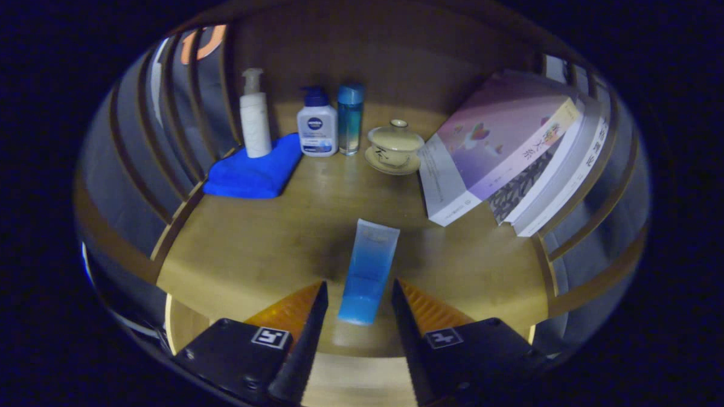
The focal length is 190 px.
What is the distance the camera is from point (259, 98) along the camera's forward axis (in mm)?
221

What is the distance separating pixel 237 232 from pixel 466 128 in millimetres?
319

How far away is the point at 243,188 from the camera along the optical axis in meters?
0.229

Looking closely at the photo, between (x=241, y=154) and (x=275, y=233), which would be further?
(x=241, y=154)

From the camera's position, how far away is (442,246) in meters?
0.198

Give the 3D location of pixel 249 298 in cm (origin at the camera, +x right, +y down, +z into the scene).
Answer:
(-11.0, 10.4, 14.2)

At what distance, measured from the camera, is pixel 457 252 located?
0.192 meters

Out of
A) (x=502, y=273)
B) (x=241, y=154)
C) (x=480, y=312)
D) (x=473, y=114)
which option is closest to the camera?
(x=480, y=312)

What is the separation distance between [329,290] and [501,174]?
0.203m

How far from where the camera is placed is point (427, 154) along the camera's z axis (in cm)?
27.9

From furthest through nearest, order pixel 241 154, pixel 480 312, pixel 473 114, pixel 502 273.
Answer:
pixel 241 154 > pixel 473 114 > pixel 502 273 > pixel 480 312

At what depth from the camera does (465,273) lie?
0.566ft

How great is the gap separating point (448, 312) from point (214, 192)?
0.316 metres

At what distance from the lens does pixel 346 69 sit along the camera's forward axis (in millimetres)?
214

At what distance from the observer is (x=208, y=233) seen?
0.608 feet

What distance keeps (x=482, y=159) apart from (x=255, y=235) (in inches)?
10.31

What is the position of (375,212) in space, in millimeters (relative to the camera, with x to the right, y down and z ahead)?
(16, 13, 228)

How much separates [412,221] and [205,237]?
261 mm

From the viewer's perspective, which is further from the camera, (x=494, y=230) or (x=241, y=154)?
(x=241, y=154)

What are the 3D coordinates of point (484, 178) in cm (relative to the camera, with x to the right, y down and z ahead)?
(11.6, -2.8, 15.6)

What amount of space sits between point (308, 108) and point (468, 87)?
24.3 cm

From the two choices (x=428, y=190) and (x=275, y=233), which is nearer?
(x=275, y=233)

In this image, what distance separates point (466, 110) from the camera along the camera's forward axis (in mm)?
216
